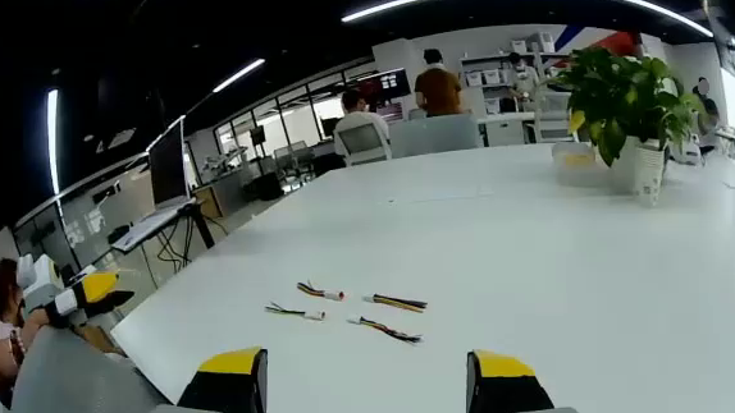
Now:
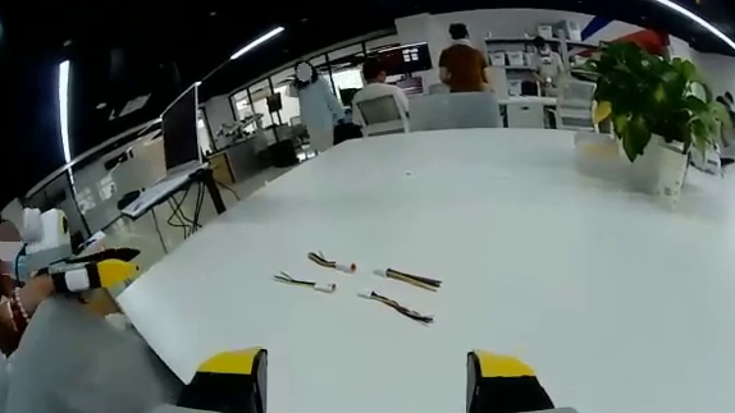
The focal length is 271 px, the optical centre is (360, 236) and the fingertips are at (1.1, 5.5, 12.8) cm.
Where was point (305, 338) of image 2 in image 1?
[299, 364]
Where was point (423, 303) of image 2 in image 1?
[410, 324]
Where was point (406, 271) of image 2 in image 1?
[392, 295]
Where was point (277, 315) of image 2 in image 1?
[270, 341]
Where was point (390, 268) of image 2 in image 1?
[376, 293]
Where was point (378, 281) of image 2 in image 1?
[366, 307]
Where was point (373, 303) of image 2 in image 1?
[362, 328]
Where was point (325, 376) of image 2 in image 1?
[321, 398]
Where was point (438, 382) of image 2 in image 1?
[430, 397]
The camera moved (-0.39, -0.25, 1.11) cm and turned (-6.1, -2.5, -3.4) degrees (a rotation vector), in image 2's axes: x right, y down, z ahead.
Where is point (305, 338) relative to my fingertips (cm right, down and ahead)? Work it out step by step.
Match in image 1: (299, 364)
Lens distortion: too large to triangulate
Estimated depth ≈ 25.8 cm
Right of the camera ≈ -5.6 cm
Down from the camera ≈ 10.3 cm
From the fingertips = (right, down, depth) - fingertips = (-5.6, 10.3, 25.8) - (1.1, 5.5, 12.8) = (-6.7, 4.8, 13.0) cm
Between the fingers? no
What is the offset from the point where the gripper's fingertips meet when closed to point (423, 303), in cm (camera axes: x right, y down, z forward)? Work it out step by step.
Match in image 1: (410, 324)
Lens distortion: small
Corrected for the turn = (410, 324) rotated by (6.1, 2.5, 3.4) degrees = (416, 297)
Disparity in x = 416 - 423 = -7 px, too small to triangulate
Estimated depth ≈ 26.6 cm
Right of the camera ≈ 6.4 cm
Down from the camera ≈ 6.9 cm
From the fingertips = (right, down, depth) - fingertips = (6.4, 6.9, 26.6) - (1.1, 5.5, 12.8) = (5.3, 1.4, 13.8) cm
Between the fingers? no
